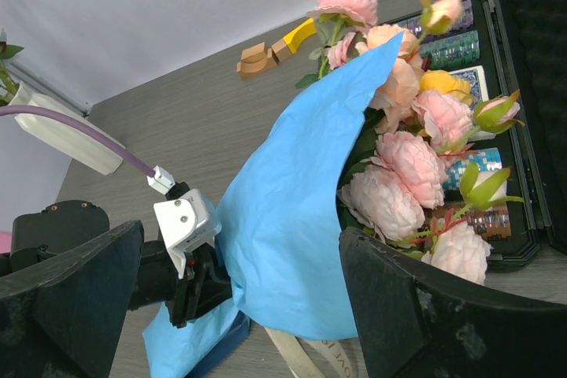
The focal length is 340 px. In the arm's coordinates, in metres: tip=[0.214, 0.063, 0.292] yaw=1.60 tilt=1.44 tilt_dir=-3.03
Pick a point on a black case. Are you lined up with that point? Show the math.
Black case: at (525, 27)
Where the gripper would land if lowered straight down: (385, 323)
Error right in the image ≈ 0.210 m
Error up in the image ≈ 0.272 m
Image right, in the arm's axes = (cos(yaw), sin(yaw)) = (cos(1.60), sin(1.60)) = (-0.029, 1.000)
Image up, in the arm's axes = (-sin(yaw), cos(yaw)) = (-1.000, -0.029)
Move = error right · image right + error up · image up = 0.210 · (-0.029, 1.000) + 0.272 · (-1.000, -0.029) = (-0.278, 0.202) m
New position = tip + move = (0.214, 0.063) + (-0.278, 0.202) = (-0.064, 0.265) m
Length of the move = √((-0.278)² + 0.202²) = 0.344 m
Lined up (within 0.02 m)? 0.344 ≥ 0.02, so no
